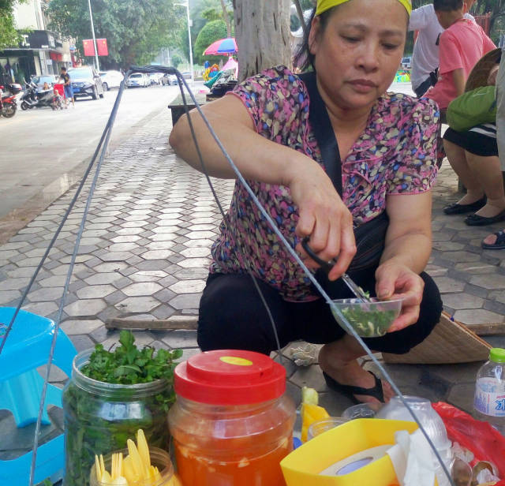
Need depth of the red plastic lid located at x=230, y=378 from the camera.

Approximately 0.951 m.

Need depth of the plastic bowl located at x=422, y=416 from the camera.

Approximately 1.030 m.

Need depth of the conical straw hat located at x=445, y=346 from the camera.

Approximately 1.658 m.

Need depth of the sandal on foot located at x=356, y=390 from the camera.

Approximately 1.562 m.

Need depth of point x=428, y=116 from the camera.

Approximately 1.392 m.

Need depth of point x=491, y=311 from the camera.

Approximately 1.989 m.

